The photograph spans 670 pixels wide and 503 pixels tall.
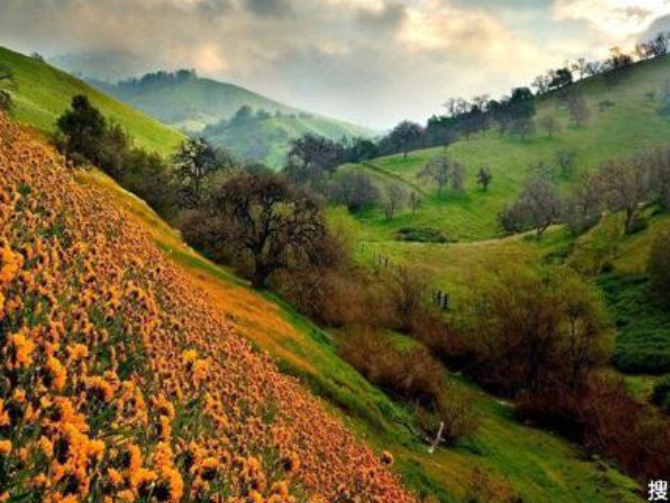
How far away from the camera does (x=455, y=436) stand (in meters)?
39.0

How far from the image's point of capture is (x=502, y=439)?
44053 mm

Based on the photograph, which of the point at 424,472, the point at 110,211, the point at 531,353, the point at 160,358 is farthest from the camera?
the point at 531,353

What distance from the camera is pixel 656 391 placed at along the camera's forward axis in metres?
56.6

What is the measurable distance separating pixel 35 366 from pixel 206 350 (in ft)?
27.0

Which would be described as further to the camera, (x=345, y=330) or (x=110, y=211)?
(x=345, y=330)

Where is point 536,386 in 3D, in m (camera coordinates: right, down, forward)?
(18.19, 12.19, 56.84)

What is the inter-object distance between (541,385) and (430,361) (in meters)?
14.7

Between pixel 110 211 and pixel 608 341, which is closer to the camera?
pixel 110 211

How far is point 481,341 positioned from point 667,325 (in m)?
26.4

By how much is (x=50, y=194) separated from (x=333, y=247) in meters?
49.6

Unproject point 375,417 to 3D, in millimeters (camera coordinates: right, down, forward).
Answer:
(2102, 8566, 32794)

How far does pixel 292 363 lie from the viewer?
102ft

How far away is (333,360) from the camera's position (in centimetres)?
3977

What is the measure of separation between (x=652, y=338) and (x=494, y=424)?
1240 inches

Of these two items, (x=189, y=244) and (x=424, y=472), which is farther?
(x=189, y=244)

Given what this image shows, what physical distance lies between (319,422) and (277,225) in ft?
118

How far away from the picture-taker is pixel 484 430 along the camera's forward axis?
44.5 meters

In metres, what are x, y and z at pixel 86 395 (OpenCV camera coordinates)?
(-2.48, 1.44, 6.49)

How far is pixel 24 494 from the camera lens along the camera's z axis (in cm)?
378

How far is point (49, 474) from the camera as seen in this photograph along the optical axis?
4.31 metres

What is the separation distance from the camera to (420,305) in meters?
71.4

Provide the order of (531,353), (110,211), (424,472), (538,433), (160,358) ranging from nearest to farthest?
(160,358) < (110,211) < (424,472) < (538,433) < (531,353)
